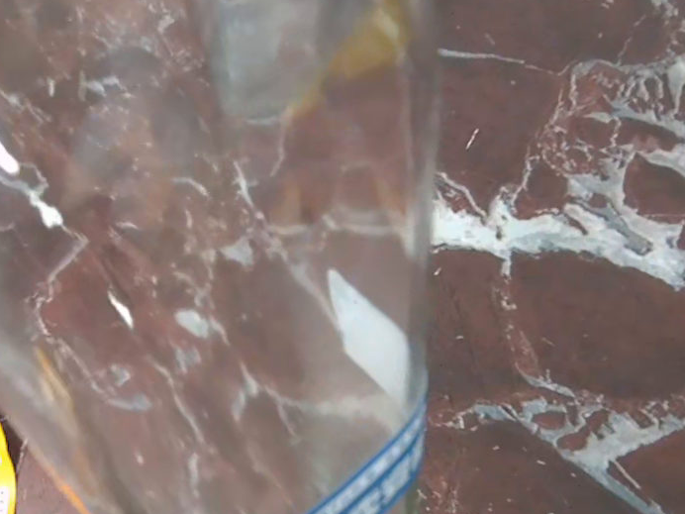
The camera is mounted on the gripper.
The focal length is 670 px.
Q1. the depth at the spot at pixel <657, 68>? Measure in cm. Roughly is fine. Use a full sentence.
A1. Seen from the camera, the spot at pixel <657, 68> lies at a depth of 27 cm.

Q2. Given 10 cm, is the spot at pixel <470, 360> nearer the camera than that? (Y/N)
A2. N

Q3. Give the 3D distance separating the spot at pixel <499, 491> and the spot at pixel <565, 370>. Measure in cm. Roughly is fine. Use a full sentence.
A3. Measured point to point, the spot at pixel <499, 491> and the spot at pixel <565, 370> are 4 cm apart.

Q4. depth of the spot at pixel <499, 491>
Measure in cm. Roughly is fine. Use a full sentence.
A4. The spot at pixel <499, 491> is at a depth of 23 cm.

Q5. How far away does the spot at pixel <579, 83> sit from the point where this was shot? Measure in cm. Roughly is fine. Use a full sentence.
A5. In camera coordinates, the spot at pixel <579, 83> has a depth of 27 cm.

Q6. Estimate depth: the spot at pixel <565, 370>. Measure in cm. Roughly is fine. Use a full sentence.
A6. The spot at pixel <565, 370> lies at roughly 24 cm from the camera.

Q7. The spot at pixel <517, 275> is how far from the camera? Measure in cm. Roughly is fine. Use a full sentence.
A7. The photo places the spot at pixel <517, 275> at a depth of 25 cm.

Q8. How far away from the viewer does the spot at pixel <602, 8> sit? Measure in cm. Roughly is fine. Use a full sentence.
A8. The spot at pixel <602, 8> has a depth from the camera of 28 cm.

